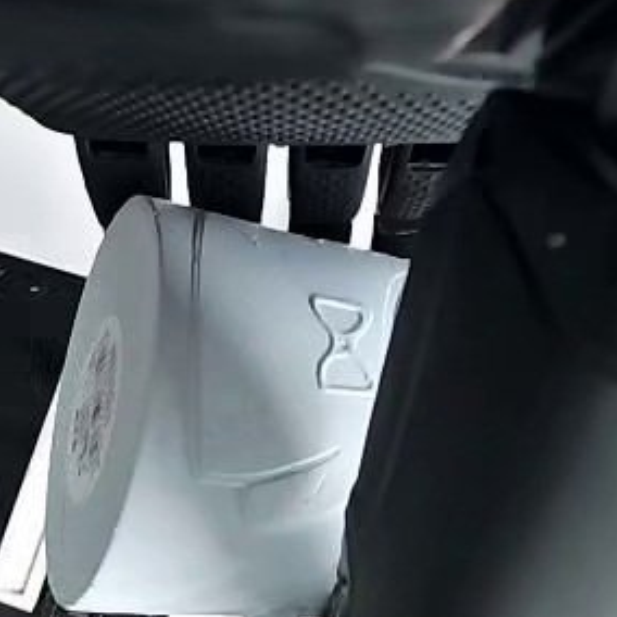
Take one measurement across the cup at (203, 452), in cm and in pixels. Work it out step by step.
True span ≈ 6.2 cm
Opposite edges: (165, 614), (257, 225)
Span in the image = √((257 − 165)² + (614 − 225)²) = 400 px
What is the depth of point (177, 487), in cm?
8.8
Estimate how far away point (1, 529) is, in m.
0.822
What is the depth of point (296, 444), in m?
0.090
